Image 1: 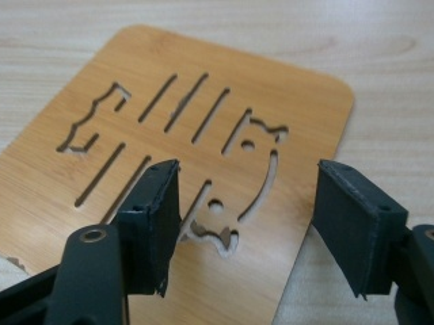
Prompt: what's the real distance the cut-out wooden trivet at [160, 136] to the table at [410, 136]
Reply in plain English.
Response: It comes to 11.3 cm.

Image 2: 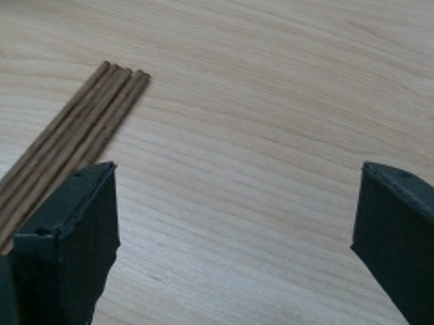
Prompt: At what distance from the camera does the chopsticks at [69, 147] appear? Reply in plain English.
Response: Estimated at 19.0 cm.

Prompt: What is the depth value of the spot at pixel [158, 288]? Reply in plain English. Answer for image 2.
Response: Its depth is about 15.7 cm.

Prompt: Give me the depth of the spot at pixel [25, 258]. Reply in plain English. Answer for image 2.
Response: Close to 6.5 cm.

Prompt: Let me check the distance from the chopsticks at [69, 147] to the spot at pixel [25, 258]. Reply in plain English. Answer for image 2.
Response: 13.4 cm or so.

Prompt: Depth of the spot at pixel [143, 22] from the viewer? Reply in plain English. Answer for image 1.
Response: It's 18.6 cm away.

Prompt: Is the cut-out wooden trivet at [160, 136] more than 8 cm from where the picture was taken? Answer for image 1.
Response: yes

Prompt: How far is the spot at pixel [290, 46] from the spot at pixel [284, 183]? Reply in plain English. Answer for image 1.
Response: About 8.6 cm.

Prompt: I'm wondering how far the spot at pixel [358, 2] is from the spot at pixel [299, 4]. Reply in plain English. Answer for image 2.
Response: Just about 3.9 cm.

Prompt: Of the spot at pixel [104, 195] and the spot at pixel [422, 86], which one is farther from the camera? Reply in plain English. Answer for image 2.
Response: I think the spot at pixel [422, 86].

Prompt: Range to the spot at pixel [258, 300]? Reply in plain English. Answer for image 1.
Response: Its depth is about 10.1 cm.

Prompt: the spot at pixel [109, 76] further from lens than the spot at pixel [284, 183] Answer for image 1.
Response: yes

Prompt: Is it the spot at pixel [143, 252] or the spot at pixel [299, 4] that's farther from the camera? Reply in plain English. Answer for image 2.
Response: The spot at pixel [299, 4] sits farther back.

